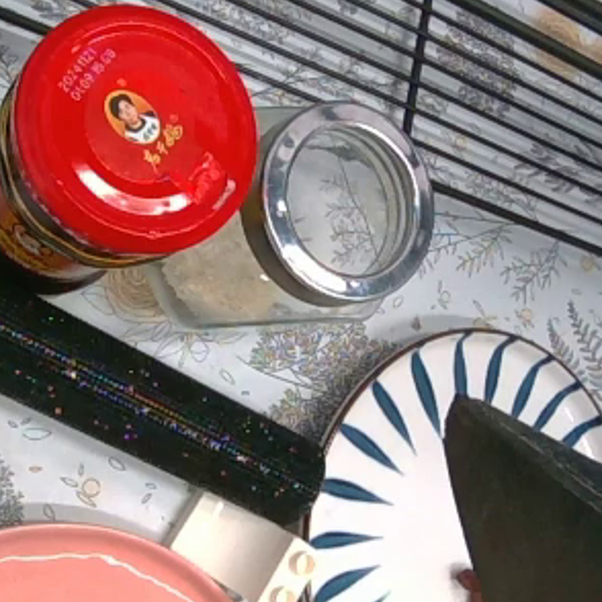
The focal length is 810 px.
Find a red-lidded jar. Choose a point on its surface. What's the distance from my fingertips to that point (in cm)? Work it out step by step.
Where the fingertips would meet: at (212, 414), depth ≈ 14.9 cm
Red-lidded jar: at (119, 160), depth ≈ 20.2 cm
Forward = object depth - fingertip depth = 20.2 - 14.9 = 5.3 cm
Right of the fingertips ≈ -2.4 cm
Down from the fingertips ≈ -5.7 cm
Total distance = √(forward² + right² + down²) = √(5.3² + (-2.4)² + (-5.7)²) = 8.1 cm
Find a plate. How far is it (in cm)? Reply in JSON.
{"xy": [383, 519], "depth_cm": 37.8}
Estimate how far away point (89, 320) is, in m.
0.335
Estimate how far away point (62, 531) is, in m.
0.311
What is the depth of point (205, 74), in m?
0.214
